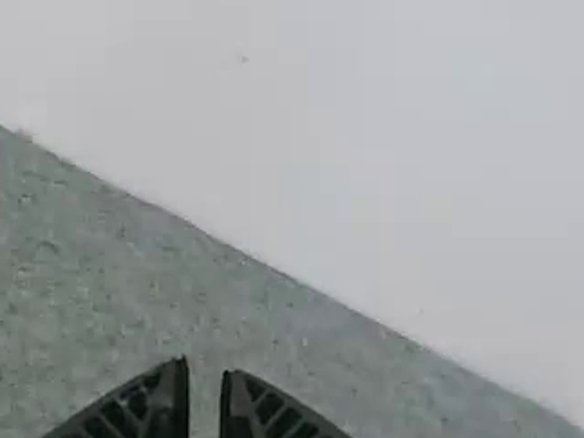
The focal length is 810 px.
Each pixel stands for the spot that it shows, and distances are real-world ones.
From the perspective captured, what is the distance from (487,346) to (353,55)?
31.4cm

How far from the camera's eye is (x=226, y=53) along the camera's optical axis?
0.604 meters

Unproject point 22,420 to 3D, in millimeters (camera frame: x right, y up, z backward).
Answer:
(-138, -103, -413)

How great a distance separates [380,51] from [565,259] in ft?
0.823

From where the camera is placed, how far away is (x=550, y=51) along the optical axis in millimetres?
605

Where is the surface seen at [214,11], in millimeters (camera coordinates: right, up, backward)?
(-56, 149, -586)

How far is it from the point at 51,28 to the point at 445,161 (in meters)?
0.317

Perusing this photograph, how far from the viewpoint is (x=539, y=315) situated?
73.9cm

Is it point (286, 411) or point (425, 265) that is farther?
point (425, 265)

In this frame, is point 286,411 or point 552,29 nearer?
point 286,411

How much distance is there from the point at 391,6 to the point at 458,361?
0.347 m

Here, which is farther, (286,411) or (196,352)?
(196,352)

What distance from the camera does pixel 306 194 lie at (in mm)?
672

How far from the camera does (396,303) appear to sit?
2.402 ft

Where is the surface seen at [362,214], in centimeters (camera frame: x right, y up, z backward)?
(5.9, 0.4, -68.1)

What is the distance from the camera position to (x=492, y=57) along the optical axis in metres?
0.609

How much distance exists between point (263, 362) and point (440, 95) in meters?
0.242

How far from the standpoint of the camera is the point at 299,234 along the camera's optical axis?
0.691 m

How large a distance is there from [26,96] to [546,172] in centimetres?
41.0

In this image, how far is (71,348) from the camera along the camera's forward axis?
1.577ft

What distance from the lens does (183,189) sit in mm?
667
